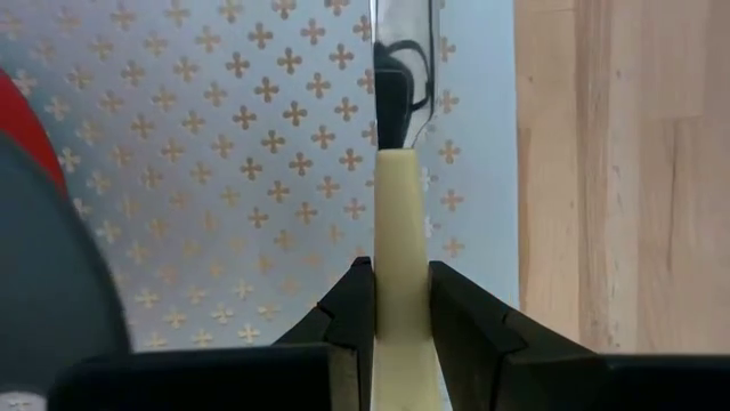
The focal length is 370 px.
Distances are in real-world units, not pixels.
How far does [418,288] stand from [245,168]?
0.211 ft

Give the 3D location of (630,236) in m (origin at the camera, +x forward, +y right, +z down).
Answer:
(0.271, 0.194, 0.021)

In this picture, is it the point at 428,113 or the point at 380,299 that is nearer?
the point at 380,299

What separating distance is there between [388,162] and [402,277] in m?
0.031

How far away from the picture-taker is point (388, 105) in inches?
4.49

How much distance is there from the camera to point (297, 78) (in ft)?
0.368

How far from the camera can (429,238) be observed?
0.399 feet

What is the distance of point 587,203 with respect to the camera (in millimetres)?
265

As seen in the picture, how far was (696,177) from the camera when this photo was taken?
0.266 metres

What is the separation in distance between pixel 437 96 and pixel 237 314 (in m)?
0.096

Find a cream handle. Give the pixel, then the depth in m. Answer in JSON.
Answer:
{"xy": [398, 228], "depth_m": 0.097}

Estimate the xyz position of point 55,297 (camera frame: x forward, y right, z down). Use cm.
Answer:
(13.0, -11.2, 3.2)

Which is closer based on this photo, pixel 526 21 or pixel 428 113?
pixel 428 113

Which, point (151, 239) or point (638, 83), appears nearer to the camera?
point (151, 239)

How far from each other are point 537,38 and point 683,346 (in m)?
0.264

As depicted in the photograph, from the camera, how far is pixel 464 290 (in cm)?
8.4

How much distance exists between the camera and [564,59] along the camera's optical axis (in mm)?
249

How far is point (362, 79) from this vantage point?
113 millimetres
